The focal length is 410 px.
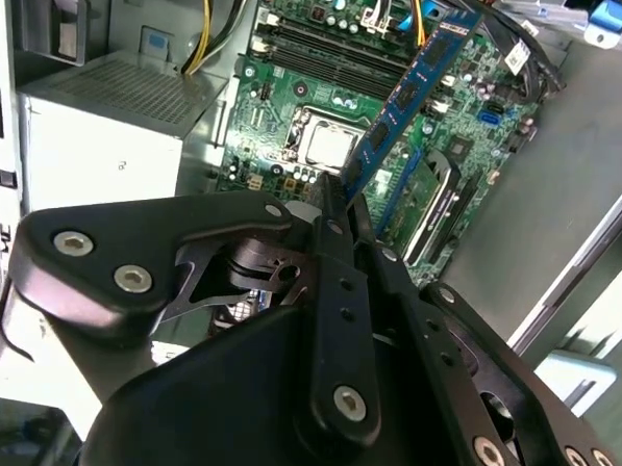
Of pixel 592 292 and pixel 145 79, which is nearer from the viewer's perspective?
pixel 592 292

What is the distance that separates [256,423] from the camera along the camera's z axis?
2.50 inches

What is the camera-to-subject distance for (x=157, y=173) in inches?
8.73

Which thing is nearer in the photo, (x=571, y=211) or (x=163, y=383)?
(x=163, y=383)

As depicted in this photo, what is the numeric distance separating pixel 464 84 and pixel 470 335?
27.9 centimetres

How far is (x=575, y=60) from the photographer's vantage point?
319 mm

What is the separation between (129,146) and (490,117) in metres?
0.279

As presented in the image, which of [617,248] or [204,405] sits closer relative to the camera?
[204,405]

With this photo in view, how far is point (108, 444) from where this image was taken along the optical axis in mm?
52

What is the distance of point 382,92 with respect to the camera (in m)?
0.333

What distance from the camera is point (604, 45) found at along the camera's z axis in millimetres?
187

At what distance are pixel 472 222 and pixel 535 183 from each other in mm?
81

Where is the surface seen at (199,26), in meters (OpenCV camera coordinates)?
(-0.088, -0.162, 0.320)

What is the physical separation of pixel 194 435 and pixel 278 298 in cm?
6.1

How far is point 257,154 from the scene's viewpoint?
365mm

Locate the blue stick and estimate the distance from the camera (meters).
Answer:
(406, 86), 0.156 meters

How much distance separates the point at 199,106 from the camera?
264 mm

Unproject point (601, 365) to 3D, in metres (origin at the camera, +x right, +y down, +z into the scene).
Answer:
(0.353, 0.162, 0.500)
